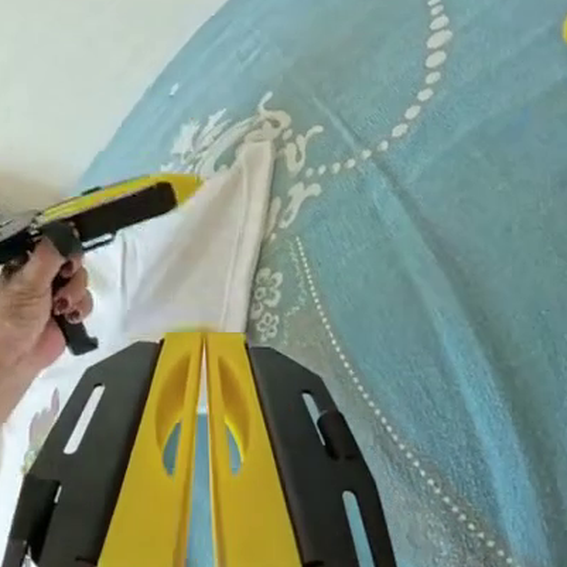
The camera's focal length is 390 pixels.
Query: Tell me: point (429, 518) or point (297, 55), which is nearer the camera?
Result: point (429, 518)
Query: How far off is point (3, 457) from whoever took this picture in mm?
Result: 473
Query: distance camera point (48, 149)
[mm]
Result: 696
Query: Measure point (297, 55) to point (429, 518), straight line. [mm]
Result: 371
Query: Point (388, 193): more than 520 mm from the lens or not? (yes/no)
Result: no
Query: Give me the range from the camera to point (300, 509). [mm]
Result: 66
